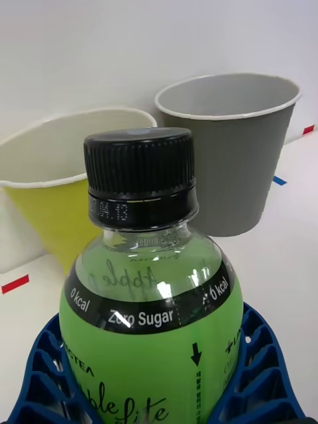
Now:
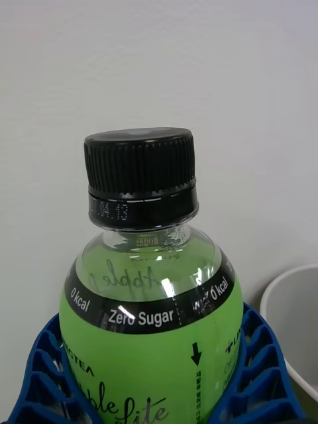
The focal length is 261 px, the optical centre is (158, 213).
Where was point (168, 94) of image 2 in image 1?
out of view
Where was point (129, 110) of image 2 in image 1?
out of view
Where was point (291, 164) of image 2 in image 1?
out of view
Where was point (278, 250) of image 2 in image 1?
[180, 57]
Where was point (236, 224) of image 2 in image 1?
[137, 19]
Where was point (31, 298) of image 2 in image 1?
out of view
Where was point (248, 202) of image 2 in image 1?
[146, 1]
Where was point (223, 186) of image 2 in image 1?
out of view
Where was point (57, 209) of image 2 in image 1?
out of view
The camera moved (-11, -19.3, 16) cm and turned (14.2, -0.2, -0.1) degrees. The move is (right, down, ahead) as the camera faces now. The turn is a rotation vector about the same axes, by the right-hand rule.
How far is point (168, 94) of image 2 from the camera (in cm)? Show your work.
Match in image 1: out of view, so can't triangulate
Depth by eye ≈ 20.6 cm
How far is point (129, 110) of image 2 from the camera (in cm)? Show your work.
Match in image 1: out of view, so can't triangulate
Depth by eye ≈ 19.9 cm
